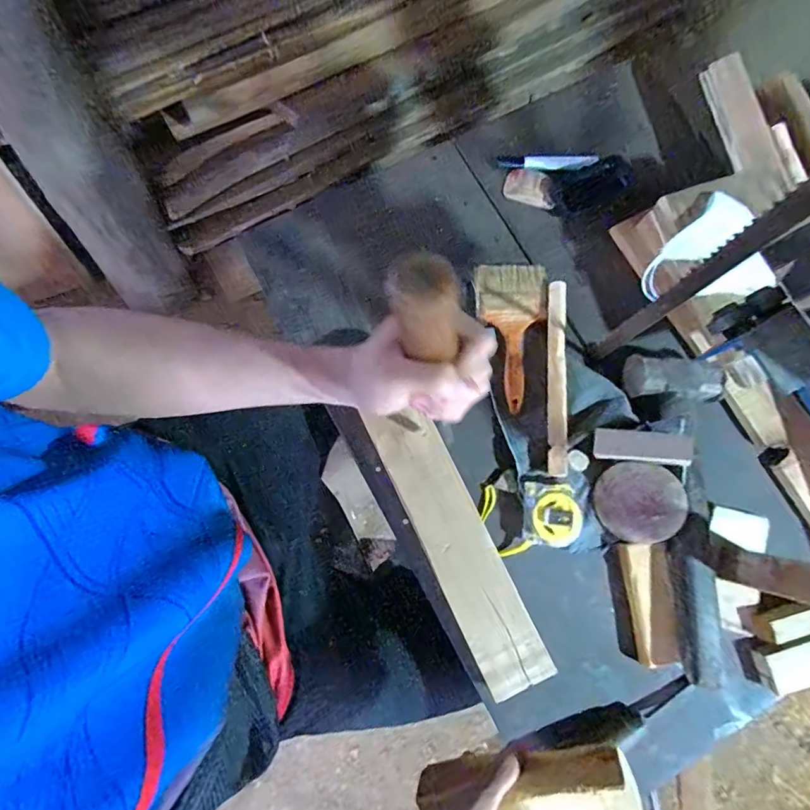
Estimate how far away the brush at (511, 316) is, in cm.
56.9
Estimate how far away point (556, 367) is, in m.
0.54
